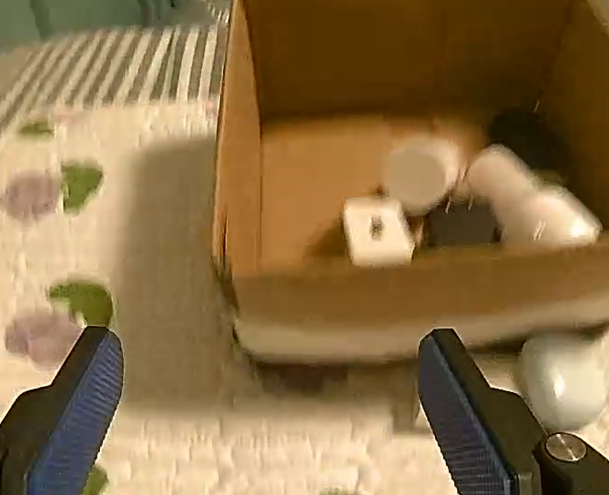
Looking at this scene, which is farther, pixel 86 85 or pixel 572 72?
pixel 86 85

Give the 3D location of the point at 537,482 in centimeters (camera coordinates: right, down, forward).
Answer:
(3.4, 3.5, 7.2)

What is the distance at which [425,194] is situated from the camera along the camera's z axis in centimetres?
27.4

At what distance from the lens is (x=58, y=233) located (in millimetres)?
327

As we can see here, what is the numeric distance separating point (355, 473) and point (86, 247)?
204 mm

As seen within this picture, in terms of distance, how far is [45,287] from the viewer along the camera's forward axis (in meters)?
0.305

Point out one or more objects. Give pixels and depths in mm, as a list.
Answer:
- quilted bed (197, 482): 239 mm
- cardboard box (461, 291): 217 mm

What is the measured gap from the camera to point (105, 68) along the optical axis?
0.455 metres

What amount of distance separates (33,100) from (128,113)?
4.08 inches

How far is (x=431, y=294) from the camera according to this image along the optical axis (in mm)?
215

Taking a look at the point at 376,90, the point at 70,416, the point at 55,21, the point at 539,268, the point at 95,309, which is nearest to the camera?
the point at 70,416

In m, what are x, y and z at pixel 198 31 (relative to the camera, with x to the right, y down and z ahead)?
(-0.100, -0.206, 0.501)

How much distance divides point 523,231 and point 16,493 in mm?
246

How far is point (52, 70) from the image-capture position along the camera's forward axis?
46.1 centimetres

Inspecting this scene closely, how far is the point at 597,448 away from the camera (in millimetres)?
237

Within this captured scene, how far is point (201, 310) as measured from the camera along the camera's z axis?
30.4cm

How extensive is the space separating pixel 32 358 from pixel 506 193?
0.884 feet

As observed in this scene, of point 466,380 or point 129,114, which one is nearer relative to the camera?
point 466,380
